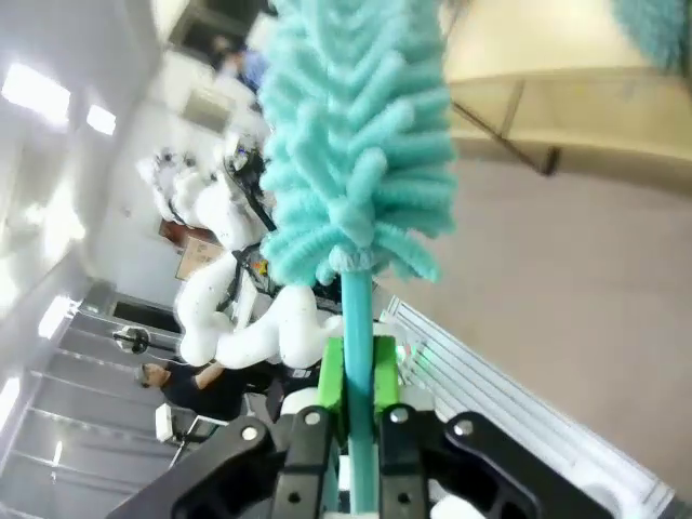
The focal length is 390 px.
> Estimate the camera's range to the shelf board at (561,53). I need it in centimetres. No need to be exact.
34 cm
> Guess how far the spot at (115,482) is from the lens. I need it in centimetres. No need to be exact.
257 cm
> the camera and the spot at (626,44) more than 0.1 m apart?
yes
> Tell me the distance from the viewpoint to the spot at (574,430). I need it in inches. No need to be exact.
25 in
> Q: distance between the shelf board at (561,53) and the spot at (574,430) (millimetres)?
672 mm
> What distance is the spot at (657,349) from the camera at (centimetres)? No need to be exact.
45 cm
